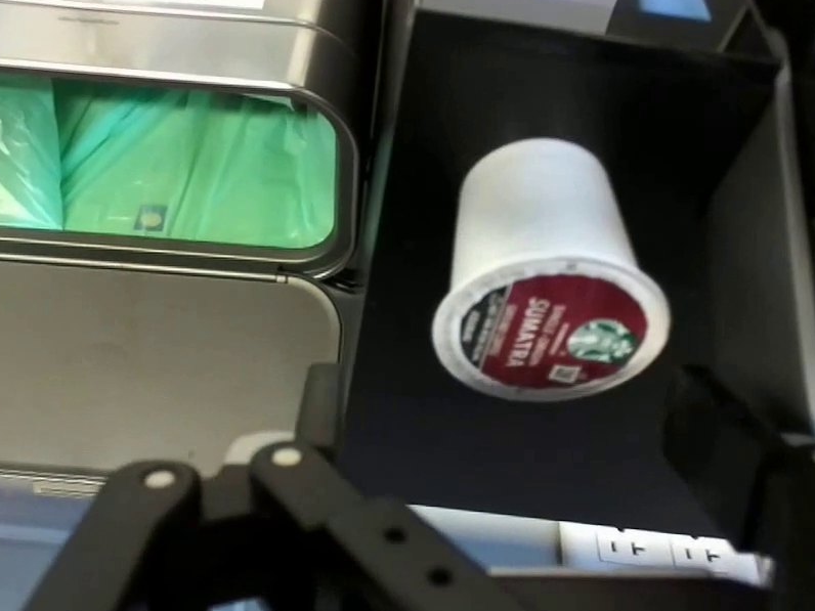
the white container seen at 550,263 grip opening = 4.5 centimeters
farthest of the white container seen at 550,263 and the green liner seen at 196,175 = The green liner
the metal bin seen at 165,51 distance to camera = 31.2 centimeters
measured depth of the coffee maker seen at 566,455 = 27.9 centimeters
